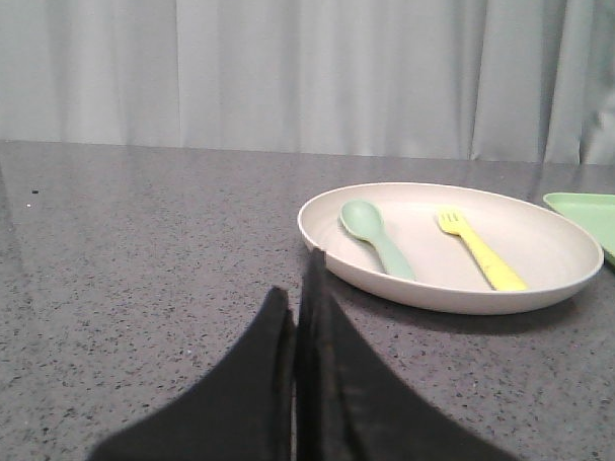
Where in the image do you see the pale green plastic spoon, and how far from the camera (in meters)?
(375, 234), 0.413 meters

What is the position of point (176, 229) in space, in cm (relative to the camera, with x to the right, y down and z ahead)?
(-11.8, -0.1, 45.0)

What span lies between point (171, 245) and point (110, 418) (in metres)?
0.199

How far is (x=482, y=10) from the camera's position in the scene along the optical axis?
67.1cm

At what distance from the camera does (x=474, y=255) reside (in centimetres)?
39.1

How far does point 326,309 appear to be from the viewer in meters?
0.103

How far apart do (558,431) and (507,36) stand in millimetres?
588

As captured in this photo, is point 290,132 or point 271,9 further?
point 290,132

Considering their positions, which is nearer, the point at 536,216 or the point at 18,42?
the point at 536,216

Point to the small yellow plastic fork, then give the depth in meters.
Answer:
(480,250), 0.394 meters

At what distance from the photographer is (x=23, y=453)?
0.212 m

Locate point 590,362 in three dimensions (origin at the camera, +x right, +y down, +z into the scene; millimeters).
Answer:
(160, 74, 287)

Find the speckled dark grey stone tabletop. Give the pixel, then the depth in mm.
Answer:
(133, 254), 396 mm

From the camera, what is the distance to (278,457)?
0.062m

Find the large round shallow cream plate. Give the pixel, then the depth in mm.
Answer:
[548, 256], 401 mm

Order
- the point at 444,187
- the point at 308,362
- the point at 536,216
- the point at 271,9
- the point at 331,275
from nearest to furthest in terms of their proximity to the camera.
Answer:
1. the point at 308,362
2. the point at 331,275
3. the point at 536,216
4. the point at 444,187
5. the point at 271,9

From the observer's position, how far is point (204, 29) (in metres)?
0.693

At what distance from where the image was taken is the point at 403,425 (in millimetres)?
65

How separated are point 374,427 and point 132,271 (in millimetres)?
336

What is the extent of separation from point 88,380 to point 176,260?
0.471ft

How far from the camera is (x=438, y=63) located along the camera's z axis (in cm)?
70.0
